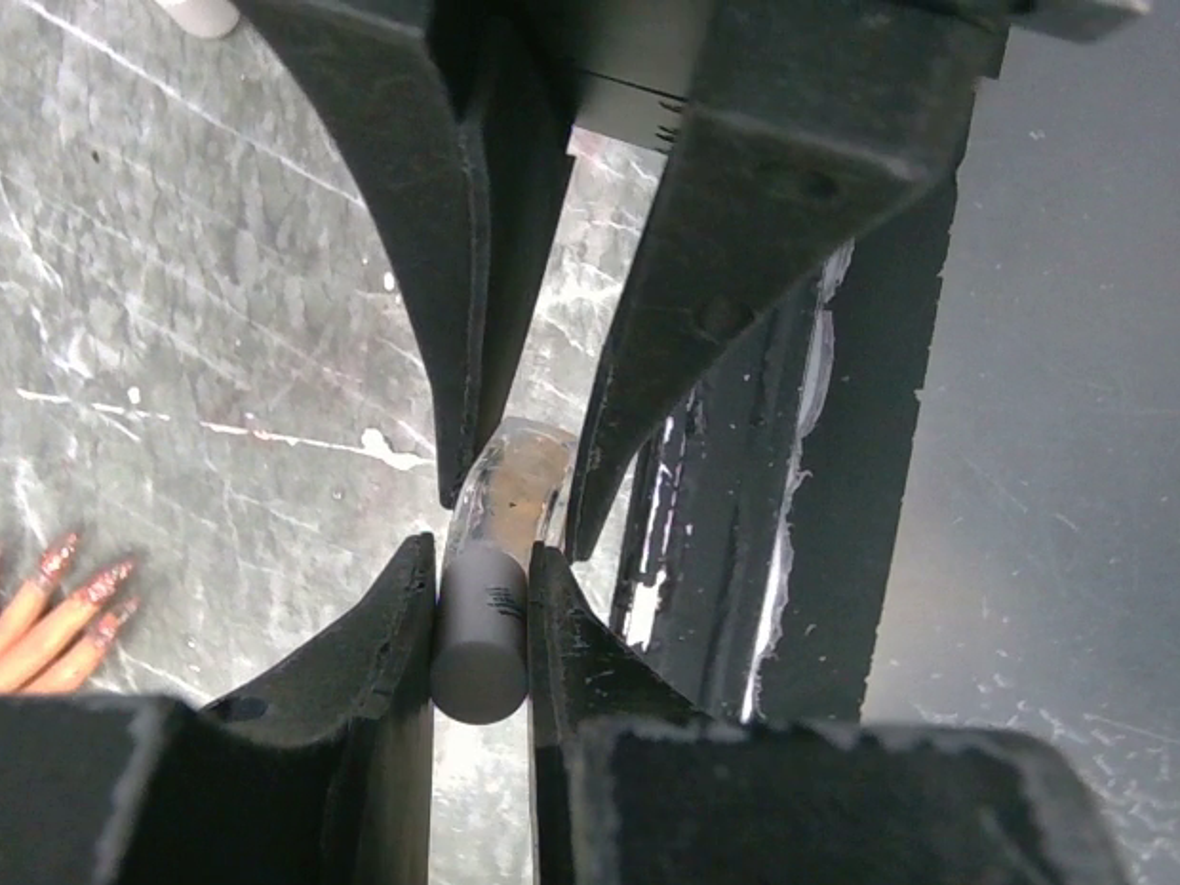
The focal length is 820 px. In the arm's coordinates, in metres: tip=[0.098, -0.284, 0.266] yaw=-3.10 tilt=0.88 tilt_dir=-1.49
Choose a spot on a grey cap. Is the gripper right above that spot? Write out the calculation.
Grey cap: at (480, 657)
Where the gripper would land: (493, 558)
Error right in the picture ≈ 0.001 m
Error up in the picture ≈ -0.010 m
Picture right, in the arm's axes = (cos(yaw), sin(yaw)) = (cos(-3.10), sin(-3.10)) = (-0.999, -0.042)
Picture up, in the arm's axes = (-sin(yaw), cos(yaw)) = (0.042, -0.999)
Move = error right * picture right + error up * picture up = 0.001 * (-0.999, -0.042) + (-0.010) * (0.042, -0.999) = (-0.001, 0.010) m
New position = tip + move = (0.098, -0.284) + (-0.001, 0.010) = (0.097, -0.274) m
Distance to move = sqrt((-0.001)^2 + 0.010^2) = 0.010 m
Lined up (within 0.02 m)? 0.010 < 0.02, so yes
